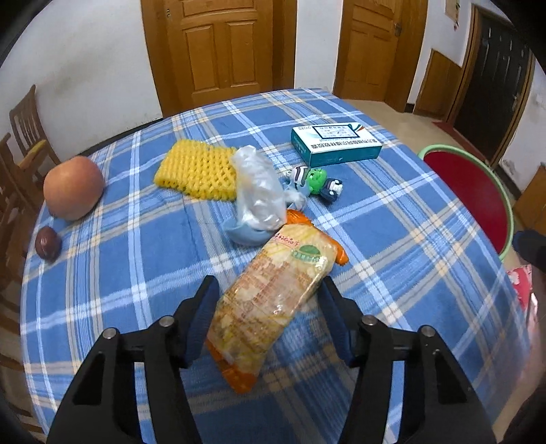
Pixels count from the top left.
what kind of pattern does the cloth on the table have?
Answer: plaid
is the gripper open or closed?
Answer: open
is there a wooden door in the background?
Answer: yes, there's a wooden door behind the table.
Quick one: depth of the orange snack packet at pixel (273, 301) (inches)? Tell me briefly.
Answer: It's 4.0 inches away.
